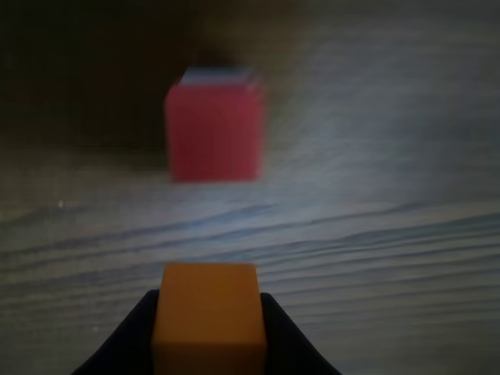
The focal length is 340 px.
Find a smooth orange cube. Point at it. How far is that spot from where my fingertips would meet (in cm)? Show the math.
Where the fingertips would meet: pixel (204, 313), depth ~ 9.6 cm
Smooth orange cube: pixel (207, 342), depth ~ 7.3 cm
Ahead = object depth - fingertip depth = 7.3 - 9.6 = -2.3 cm
Right of the fingertips ~ 0.1 cm
Down from the fingertips ~ -0.3 cm
Straight-line distance = sqrt(ahead**2 + right**2 + down**2) = sqrt((-2.3)**2 + 0.1**2 + (-0.3)**2) = 2.3 cm
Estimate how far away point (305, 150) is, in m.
0.15
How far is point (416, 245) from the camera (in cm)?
17.2
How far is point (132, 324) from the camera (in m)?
0.07
